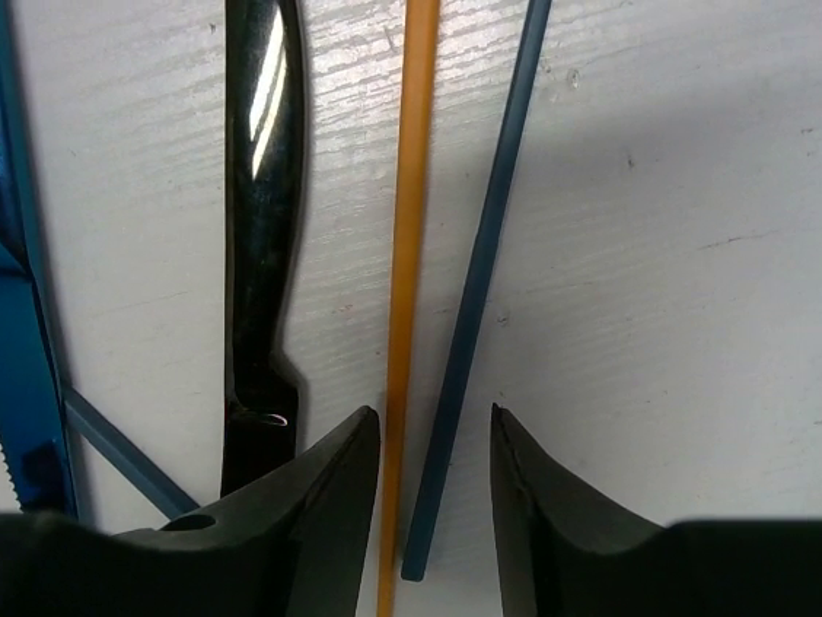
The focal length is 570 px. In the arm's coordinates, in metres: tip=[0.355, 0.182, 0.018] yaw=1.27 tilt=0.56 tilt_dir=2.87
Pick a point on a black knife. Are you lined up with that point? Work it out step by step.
Black knife: at (264, 69)
Going straight down, the gripper lands at: (435, 414)
Error right in the picture ≈ -0.036 m
Error up in the picture ≈ 0.083 m
Picture right, in the arm's axes = (cos(yaw), sin(yaw)) = (cos(1.27), sin(1.27)) = (0.296, 0.955)
Picture up, in the arm's axes = (-sin(yaw), cos(yaw)) = (-0.955, 0.296)
Move = error right × picture right + error up × picture up = -0.036 × (0.296, 0.955) + 0.083 × (-0.955, 0.296) = (-0.090, -0.010) m
Goal = tip + move = (0.355, 0.182) + (-0.090, -0.010) = (0.265, 0.172) m
Distance to move = √((-0.090)² + (-0.010)²) = 0.091 m
Lined up (within 0.02 m)? 0.091 ≥ 0.02, so no
